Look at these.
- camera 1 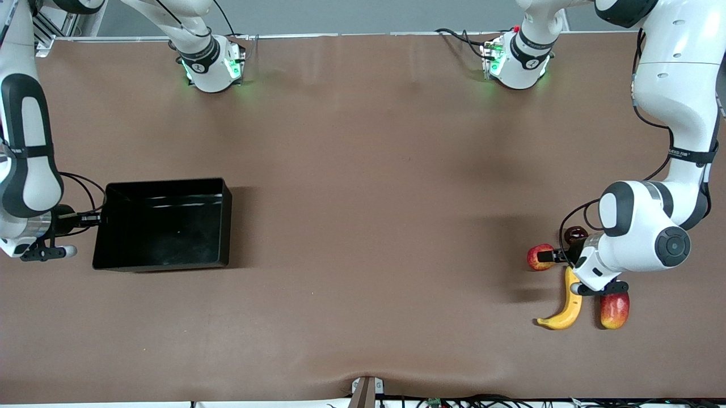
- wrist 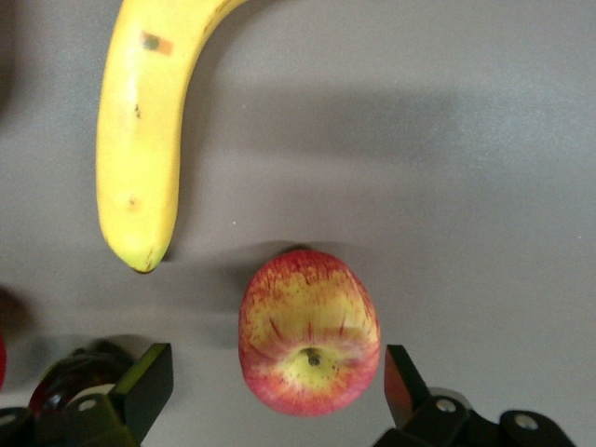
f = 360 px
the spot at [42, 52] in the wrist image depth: 167mm
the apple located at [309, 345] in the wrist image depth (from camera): 152mm
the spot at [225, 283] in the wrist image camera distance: 209mm
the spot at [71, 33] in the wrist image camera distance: 165mm
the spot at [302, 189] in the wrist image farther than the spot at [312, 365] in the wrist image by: 43mm
